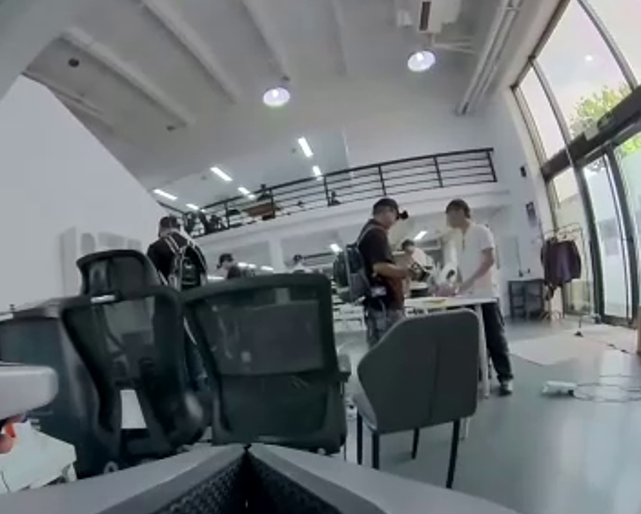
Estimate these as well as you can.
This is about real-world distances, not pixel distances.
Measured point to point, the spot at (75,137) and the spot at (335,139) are 15.7 feet apart.
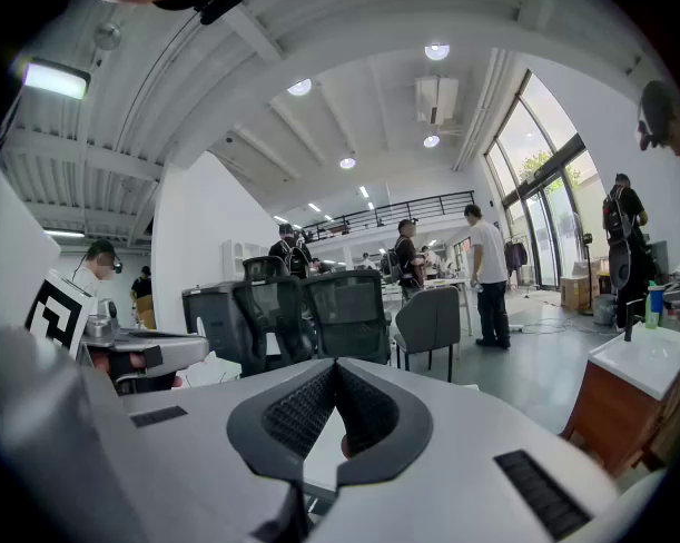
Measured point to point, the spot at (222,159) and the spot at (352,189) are 14.2 feet apart.
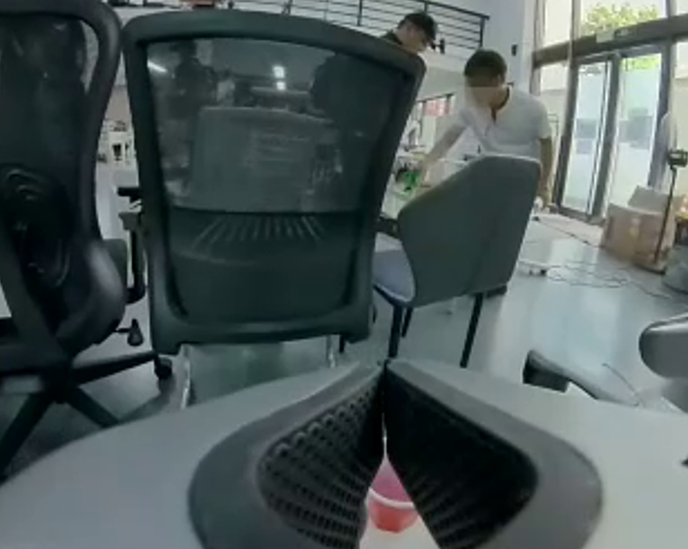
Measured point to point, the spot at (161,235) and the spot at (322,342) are 2.8 feet apart.
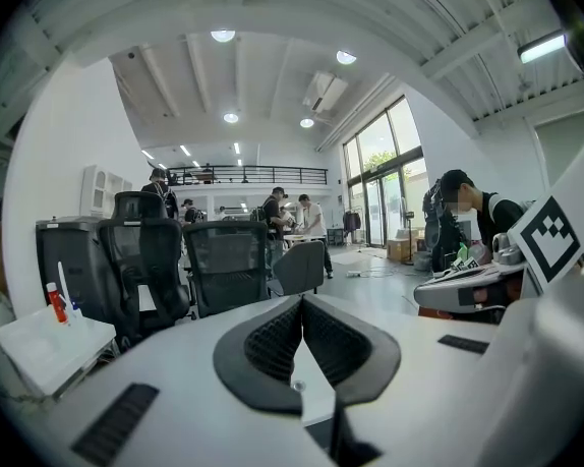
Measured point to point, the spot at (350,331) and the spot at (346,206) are 19.8 feet apart.
